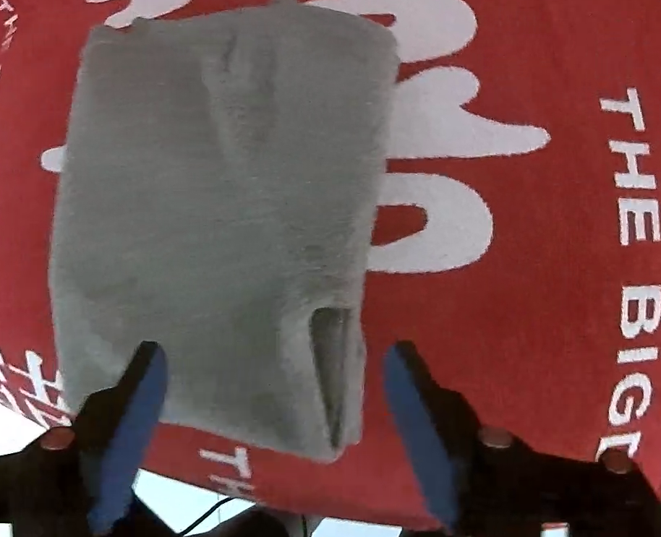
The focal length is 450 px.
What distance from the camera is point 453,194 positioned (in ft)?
0.832

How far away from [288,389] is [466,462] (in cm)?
15.6

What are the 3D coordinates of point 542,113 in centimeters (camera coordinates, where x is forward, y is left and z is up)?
(24.4, -13.5, 9.3)

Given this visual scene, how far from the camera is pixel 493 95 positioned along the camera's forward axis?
251mm

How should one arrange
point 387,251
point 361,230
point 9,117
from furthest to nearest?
point 9,117 → point 387,251 → point 361,230

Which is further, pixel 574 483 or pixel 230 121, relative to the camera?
pixel 230 121

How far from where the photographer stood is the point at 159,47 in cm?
25.9

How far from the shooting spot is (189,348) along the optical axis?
0.238 m

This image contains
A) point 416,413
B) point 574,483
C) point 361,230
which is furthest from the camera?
point 361,230

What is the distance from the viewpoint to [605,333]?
0.232 meters

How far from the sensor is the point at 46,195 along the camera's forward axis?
0.338 m

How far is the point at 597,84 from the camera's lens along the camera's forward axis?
23.7 cm

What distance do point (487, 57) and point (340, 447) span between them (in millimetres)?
252

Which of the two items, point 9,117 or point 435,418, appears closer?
point 435,418

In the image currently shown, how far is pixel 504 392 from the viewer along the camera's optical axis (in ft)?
0.808

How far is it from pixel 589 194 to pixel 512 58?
0.323ft

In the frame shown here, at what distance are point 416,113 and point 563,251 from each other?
122 mm

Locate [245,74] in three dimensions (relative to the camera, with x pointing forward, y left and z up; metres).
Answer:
(0.233, 0.046, 0.110)

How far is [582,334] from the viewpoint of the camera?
235mm

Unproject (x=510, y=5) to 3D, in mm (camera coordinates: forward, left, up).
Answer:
(252, -131, 177)

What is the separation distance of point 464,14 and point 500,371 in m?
0.230

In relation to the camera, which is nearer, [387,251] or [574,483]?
[574,483]

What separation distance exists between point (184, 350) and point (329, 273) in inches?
3.80
